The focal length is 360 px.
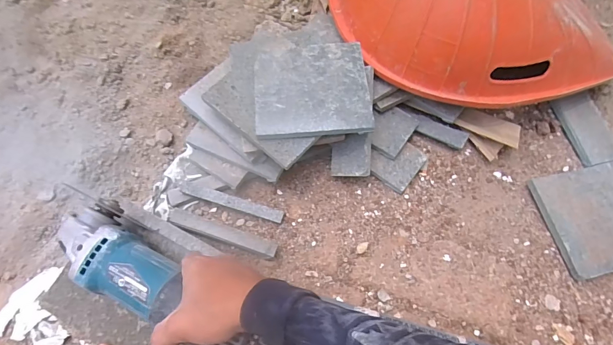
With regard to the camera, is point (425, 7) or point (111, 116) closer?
point (425, 7)

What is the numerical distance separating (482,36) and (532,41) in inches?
2.74

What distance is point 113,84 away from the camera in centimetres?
55.5

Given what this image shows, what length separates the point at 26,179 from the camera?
1.631 feet

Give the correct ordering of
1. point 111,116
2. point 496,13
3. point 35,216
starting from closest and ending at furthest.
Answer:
point 496,13 → point 35,216 → point 111,116

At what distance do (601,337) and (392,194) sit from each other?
0.306 meters

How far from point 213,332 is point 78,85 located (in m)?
0.462

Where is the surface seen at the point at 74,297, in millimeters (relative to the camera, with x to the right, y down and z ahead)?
(-270, 146, 417)

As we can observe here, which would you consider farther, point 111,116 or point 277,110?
point 111,116

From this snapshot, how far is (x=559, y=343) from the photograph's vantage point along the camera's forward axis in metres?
0.440

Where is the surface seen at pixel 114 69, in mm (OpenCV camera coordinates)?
(-301, -162, 563)

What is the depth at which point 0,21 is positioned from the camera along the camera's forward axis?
601 mm

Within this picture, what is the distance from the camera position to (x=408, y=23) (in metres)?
0.462

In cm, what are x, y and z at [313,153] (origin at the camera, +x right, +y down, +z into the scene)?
(1.1, -2.9, 54.5)

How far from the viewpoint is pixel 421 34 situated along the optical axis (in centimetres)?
45.5

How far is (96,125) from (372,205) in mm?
414

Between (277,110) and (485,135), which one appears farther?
(485,135)

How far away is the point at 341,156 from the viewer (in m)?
0.507

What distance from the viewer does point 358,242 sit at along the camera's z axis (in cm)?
49.3

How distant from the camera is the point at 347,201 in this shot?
0.516 metres

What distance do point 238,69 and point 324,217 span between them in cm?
24.2

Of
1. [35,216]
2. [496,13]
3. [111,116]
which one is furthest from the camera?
[111,116]

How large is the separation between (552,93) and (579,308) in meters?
0.284
